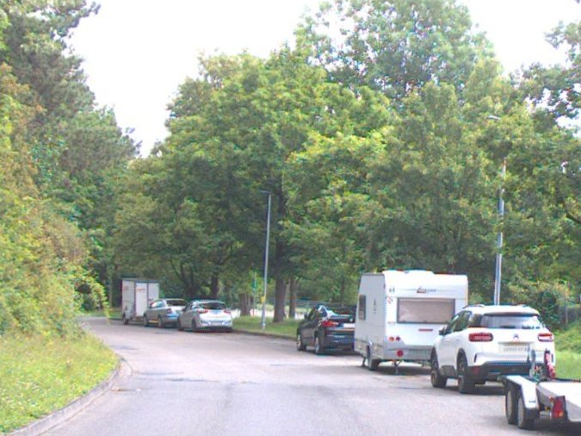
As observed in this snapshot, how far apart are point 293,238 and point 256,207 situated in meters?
10.4

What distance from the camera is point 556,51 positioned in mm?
30399

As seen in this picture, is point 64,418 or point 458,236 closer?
point 64,418

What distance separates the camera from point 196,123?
227 feet

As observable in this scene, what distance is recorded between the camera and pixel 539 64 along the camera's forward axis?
2854 cm

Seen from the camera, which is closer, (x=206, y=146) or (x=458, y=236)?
(x=458, y=236)

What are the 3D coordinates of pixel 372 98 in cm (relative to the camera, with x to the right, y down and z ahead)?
(389, -537, 6626)

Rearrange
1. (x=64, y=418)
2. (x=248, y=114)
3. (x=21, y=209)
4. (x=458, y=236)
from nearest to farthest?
1. (x=64, y=418)
2. (x=21, y=209)
3. (x=458, y=236)
4. (x=248, y=114)

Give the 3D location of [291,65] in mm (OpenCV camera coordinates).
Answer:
(93, -7090, 69222)

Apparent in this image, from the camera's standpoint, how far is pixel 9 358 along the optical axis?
25141mm

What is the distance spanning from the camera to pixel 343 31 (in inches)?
3104

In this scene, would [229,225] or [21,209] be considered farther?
[229,225]

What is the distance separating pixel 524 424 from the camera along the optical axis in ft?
61.4

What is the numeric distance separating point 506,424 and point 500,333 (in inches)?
276

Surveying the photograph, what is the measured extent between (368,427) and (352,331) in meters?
26.3

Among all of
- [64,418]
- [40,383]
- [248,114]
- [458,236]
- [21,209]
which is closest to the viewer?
[64,418]

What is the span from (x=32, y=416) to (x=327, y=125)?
47245mm

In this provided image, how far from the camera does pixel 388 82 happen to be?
7194cm

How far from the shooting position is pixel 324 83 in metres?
80.6

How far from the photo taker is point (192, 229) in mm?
75439

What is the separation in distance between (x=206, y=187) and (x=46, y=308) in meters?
30.0

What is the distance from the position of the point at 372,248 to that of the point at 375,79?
28.1 metres

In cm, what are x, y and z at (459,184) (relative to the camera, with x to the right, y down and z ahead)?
(534, -101, 4397)
